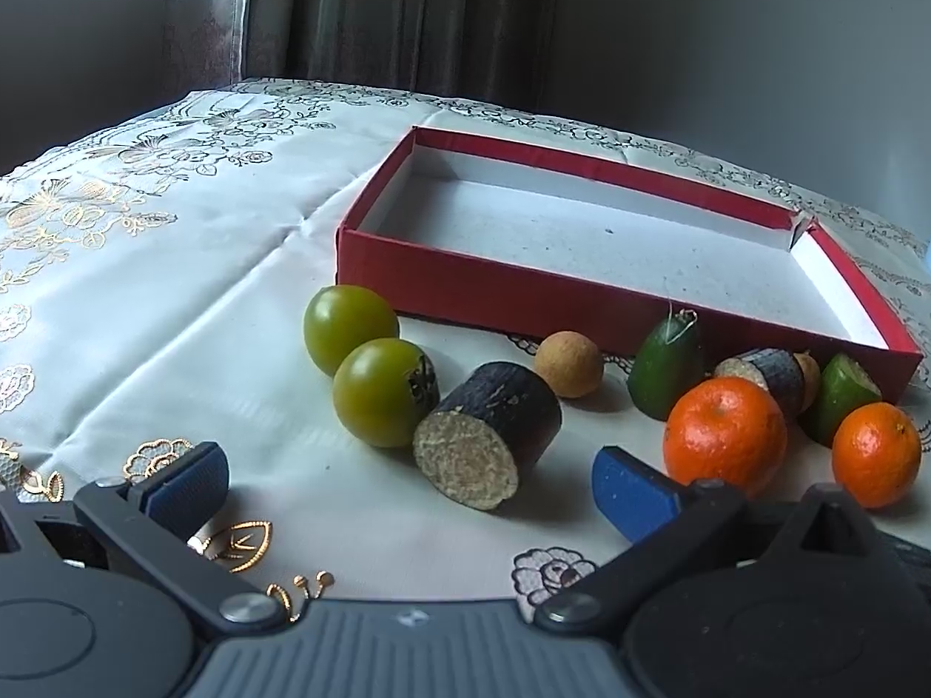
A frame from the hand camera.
**I need the red box seen at x=465, y=229 at the cloth seen at x=100, y=313. Do I move it left or right in the picture?**
left

**The cloth seen at x=100, y=313 is the destination. Which way should the small brown fruit seen at x=568, y=360 be pushed: left or right?**
left

**In image coordinates, is the small brown fruit seen at x=568, y=360 located right or left of the green fruit seen at x=383, y=390?**
right

**Tell me whether the small brown fruit seen at x=568, y=360 needs to go down or up in the image to reach the red box seen at x=465, y=229.**
up

**Relative to the small brown fruit seen at x=568, y=360, where is the dark cut cylinder seen at x=482, y=440 along the camera's left/right, up/down and forward/back axes? Round it.**
1 inch to the left, 1 inch down, 2 inches back

**With respect to the green fruit seen at x=383, y=390, does the red box seen at x=465, y=229 appear down or up in the frame?**
up

